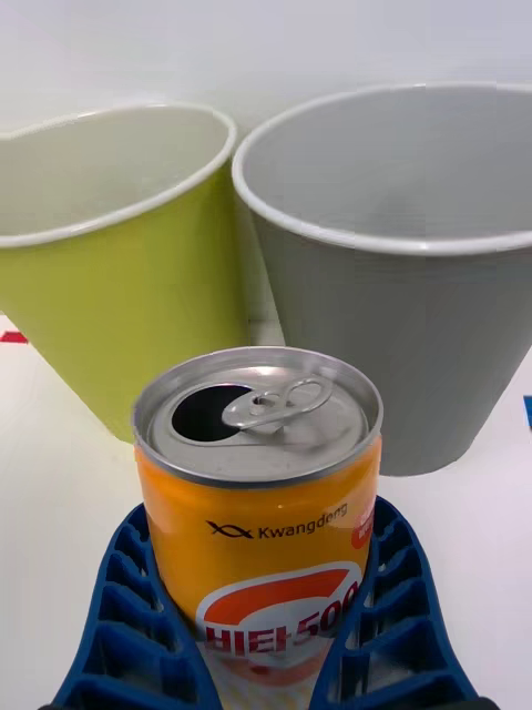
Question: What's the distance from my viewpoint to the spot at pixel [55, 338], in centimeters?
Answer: 28.3

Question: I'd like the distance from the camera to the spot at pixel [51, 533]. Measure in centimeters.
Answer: 35.5

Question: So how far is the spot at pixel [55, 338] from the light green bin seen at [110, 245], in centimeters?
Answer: 9.0

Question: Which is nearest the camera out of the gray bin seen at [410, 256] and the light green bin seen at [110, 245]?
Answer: gray bin

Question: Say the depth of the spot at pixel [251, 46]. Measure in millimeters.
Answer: 309

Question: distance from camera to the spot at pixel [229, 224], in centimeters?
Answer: 29.6

